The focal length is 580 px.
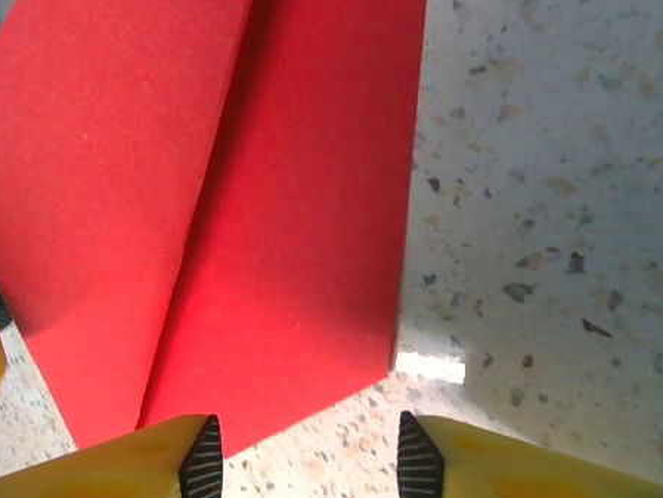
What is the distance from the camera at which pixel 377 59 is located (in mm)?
94

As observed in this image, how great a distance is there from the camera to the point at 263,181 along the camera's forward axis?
0.113 meters

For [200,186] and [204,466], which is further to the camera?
[200,186]

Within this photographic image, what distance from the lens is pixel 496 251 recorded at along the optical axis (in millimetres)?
92

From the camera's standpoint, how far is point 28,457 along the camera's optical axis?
0.222 metres

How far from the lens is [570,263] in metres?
0.086

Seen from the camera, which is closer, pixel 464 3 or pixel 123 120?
pixel 464 3

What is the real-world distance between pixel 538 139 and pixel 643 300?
27 mm

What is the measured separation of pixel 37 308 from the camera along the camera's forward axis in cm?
14.7

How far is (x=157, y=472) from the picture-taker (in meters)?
0.070

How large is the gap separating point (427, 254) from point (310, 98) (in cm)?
3.4

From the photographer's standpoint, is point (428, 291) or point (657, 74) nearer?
point (657, 74)

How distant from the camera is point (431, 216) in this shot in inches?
3.81

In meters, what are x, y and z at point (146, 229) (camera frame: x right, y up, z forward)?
(-0.042, 0.004, 0.130)

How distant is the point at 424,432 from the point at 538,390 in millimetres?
24

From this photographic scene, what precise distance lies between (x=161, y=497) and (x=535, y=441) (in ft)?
0.205

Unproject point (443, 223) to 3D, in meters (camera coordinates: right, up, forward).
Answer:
(0.018, 0.004, 0.096)
